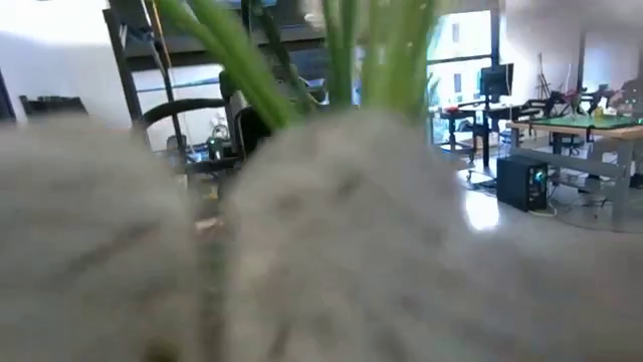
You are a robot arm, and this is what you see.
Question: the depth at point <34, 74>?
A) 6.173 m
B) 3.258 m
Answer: B

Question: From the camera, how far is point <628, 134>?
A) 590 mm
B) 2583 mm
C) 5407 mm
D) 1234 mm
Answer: B

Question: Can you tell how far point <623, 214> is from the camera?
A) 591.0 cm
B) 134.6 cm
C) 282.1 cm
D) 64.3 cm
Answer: C

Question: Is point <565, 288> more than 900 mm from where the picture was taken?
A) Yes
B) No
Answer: A

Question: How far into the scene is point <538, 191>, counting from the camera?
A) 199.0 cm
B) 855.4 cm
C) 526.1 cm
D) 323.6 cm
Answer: D

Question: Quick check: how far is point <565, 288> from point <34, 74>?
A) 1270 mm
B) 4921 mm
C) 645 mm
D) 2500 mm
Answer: B

